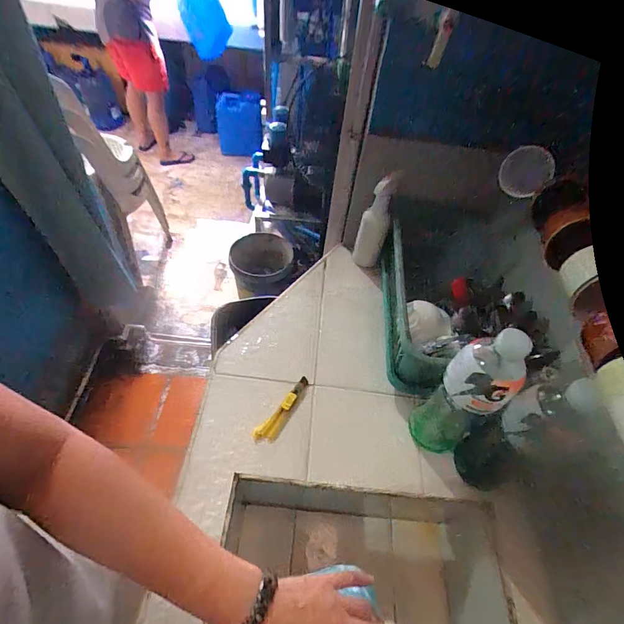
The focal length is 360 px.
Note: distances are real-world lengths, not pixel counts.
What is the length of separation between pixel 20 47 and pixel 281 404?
942 millimetres

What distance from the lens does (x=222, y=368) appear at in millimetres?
722

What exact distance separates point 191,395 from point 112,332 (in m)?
0.417

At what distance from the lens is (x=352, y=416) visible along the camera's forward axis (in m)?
0.736

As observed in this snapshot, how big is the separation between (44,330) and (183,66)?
1601mm

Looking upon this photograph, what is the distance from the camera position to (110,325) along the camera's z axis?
4.899 ft

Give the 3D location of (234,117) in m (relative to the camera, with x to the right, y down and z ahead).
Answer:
(-0.499, -1.253, 2.347)

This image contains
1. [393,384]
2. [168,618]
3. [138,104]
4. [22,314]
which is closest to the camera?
[168,618]

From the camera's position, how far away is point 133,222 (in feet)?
7.066

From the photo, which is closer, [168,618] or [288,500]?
[168,618]

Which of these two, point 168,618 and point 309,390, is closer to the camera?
point 168,618

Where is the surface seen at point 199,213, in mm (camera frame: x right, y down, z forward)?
(-755, -659, 2433)

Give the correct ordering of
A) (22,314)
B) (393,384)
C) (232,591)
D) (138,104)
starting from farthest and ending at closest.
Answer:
(138,104) > (22,314) > (393,384) > (232,591)

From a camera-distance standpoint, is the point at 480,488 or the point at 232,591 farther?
the point at 480,488

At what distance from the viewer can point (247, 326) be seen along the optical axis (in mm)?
793

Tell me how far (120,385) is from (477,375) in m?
1.416

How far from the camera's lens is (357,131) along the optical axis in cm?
81.4

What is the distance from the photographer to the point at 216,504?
0.577 m

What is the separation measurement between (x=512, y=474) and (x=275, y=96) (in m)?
2.103

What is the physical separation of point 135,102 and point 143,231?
2.792 ft

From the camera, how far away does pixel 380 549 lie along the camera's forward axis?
747mm

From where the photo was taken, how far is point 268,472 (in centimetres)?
61.8

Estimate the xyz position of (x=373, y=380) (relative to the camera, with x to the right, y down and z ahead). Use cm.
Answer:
(11.9, 13.4, 70.9)
